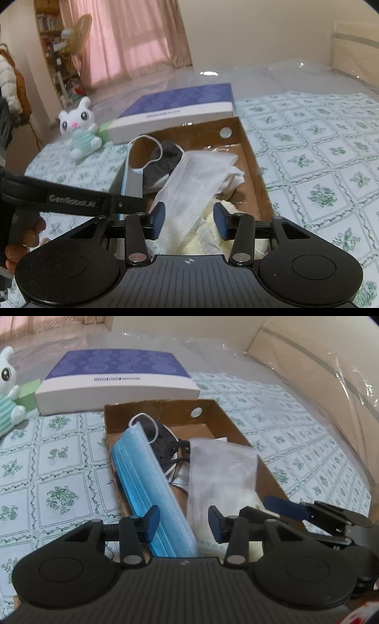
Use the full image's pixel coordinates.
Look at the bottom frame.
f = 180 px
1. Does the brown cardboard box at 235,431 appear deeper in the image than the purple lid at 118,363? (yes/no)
no
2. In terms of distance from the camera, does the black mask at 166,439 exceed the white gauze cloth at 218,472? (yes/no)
yes
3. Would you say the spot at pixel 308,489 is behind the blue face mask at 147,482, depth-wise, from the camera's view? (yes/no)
yes
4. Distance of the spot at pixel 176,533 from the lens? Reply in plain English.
It's 13.9 cm away.
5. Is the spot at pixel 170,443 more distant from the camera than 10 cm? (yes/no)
yes
